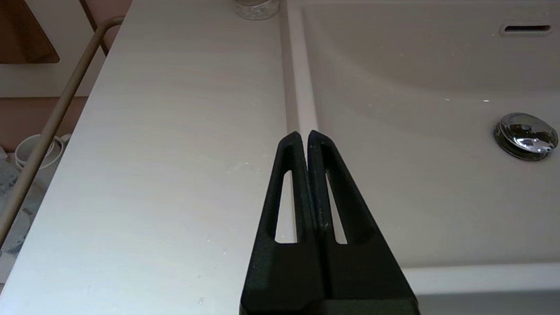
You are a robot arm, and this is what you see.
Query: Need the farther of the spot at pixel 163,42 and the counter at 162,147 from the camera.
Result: the spot at pixel 163,42
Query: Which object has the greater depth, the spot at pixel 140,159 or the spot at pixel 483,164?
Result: the spot at pixel 483,164
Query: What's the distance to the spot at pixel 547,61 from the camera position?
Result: approximately 0.445 m
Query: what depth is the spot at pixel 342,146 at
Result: approximately 0.382 m
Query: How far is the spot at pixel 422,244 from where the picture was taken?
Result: approximately 0.330 m
